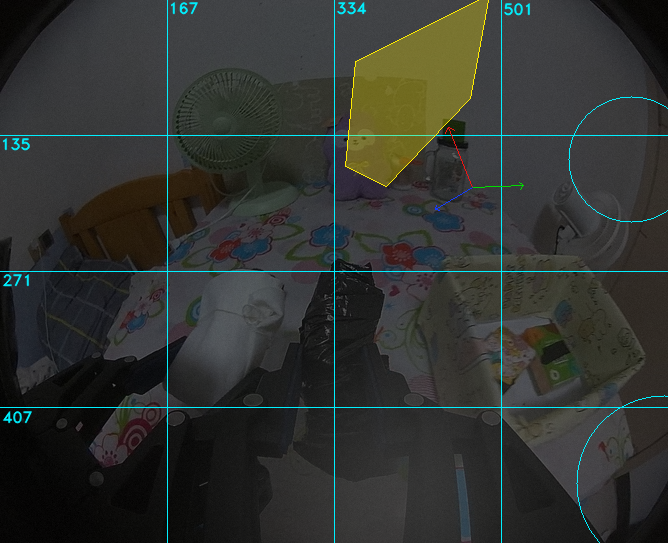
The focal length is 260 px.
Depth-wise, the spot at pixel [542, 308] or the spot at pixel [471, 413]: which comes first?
The spot at pixel [471, 413].
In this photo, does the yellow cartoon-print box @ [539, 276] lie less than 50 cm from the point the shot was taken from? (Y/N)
Y.
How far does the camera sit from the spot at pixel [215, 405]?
9.5 cm.
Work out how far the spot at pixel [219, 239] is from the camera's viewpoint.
45.9 cm.
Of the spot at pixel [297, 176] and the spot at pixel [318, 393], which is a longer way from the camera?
The spot at pixel [297, 176].
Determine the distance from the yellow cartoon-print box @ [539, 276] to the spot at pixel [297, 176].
61.1 cm.
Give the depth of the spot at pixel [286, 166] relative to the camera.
62.6 cm.
